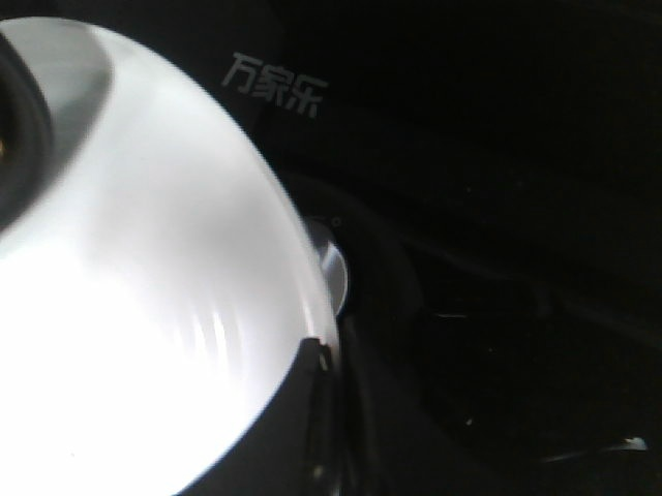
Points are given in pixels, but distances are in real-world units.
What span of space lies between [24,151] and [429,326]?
0.137m

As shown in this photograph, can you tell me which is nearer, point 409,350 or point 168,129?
point 168,129

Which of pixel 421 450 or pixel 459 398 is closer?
pixel 421 450

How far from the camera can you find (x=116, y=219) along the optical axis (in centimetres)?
14.6

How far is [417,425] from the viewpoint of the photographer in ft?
0.252

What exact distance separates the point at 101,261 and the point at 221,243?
3.7 cm

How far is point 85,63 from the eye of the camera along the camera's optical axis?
142 millimetres

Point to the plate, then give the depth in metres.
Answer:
(133, 288), 0.144 metres

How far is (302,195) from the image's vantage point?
0.633 ft

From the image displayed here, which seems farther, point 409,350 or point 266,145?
point 266,145

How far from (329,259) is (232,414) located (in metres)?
0.058

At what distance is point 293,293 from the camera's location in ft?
0.431

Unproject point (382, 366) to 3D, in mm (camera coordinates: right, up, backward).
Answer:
(10, -25, -97)

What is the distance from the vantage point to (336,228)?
0.609 feet

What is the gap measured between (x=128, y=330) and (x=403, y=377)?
3.58 inches

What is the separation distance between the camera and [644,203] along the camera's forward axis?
162 millimetres

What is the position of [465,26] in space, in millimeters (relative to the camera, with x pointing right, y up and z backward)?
(49, 75, -182)

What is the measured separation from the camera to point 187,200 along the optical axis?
5.51 inches
